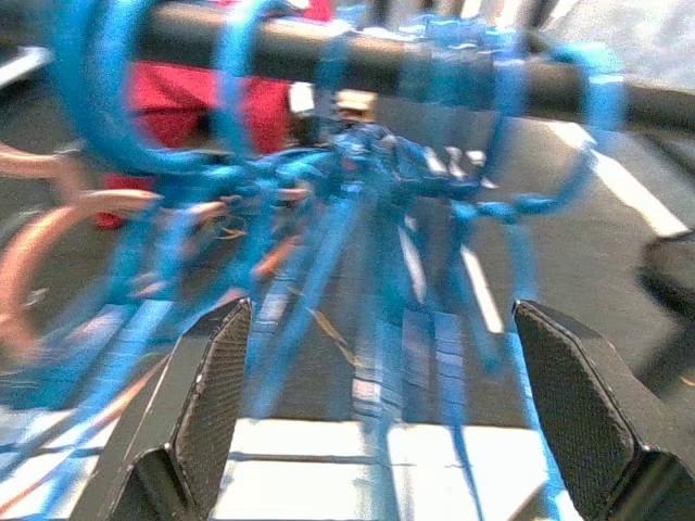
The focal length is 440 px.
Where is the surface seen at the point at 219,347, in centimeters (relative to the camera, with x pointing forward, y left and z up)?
(8.7, 2.6, -1.8)

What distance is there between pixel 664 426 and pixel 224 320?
0.265 feet

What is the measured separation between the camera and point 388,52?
148mm

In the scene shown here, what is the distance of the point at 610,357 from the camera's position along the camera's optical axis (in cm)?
8.2

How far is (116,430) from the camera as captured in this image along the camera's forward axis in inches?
2.72

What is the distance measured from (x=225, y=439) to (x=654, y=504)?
7.5cm

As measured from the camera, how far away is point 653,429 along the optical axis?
68mm

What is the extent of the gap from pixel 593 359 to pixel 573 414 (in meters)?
0.012

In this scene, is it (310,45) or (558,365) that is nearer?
(558,365)

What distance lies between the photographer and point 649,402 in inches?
2.88

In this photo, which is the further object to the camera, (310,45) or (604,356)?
(310,45)

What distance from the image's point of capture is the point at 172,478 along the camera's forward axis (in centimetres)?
6.8

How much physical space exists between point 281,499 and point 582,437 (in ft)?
2.720

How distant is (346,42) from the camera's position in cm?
15.2

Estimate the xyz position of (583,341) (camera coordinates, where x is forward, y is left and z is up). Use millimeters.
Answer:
(86, -46, -17)

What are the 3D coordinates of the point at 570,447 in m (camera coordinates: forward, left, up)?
(0.085, -0.043, -0.038)

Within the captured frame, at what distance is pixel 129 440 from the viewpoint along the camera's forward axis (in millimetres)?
68

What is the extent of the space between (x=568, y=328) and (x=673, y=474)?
0.030 metres

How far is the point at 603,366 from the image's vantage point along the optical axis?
7.9 centimetres

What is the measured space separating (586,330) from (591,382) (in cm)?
1.5
